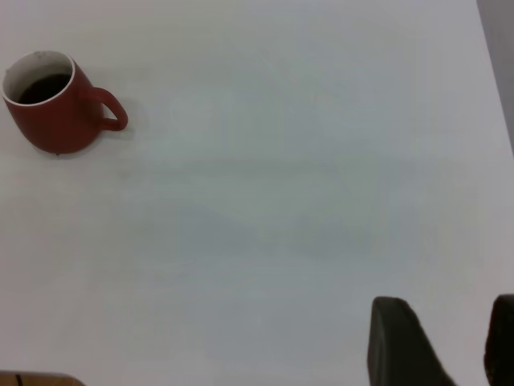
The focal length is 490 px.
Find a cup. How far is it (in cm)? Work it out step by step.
Position in the image: (48, 121)
Edge pixels: (15, 122), (90, 84)
Size in pixels = √((90 - 15)² + (122 - 84)²) = 84 px
Actual size ≈ 8.7 cm
Distance = focal length × actual size / size in pixels = 490 × 8.7 / 84 = 50.8 cm
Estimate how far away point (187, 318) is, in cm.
47.2
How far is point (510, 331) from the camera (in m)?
0.116
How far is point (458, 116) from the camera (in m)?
0.582
